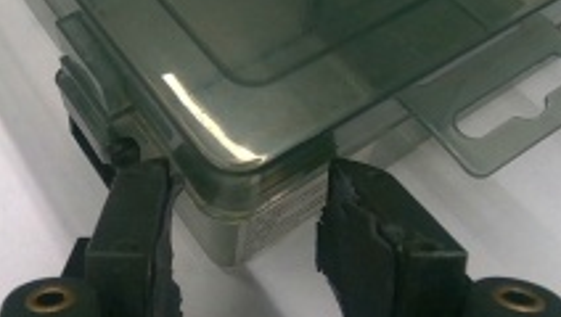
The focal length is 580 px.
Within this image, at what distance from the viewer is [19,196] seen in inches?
5.24

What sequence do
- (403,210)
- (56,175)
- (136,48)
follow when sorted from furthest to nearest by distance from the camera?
(56,175)
(136,48)
(403,210)

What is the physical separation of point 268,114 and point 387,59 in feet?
0.09

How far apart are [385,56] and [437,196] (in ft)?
0.17

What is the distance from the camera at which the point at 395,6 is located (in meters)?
0.11

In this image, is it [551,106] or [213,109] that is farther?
[551,106]

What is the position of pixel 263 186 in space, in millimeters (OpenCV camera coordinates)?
(-3, 5, 96)

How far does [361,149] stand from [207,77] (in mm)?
29

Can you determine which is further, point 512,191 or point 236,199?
point 512,191

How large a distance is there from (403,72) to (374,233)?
0.131 feet

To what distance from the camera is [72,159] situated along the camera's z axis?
0.460 ft

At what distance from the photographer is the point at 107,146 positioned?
0.10 m

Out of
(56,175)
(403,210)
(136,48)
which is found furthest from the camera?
(56,175)

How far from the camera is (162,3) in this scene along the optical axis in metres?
0.11

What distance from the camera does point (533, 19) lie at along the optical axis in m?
0.12

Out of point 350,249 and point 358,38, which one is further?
point 358,38

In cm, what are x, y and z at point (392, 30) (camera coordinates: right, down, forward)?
(2.0, -2.4, 11.1)

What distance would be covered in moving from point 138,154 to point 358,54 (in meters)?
0.04

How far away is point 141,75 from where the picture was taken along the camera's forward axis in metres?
0.10

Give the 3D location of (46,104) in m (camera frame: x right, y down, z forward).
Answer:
(-0.063, -0.015, 0.148)

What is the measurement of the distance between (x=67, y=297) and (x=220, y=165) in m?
0.04

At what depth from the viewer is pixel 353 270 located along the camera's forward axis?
3.34 inches

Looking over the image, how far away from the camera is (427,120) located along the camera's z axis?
0.11 metres
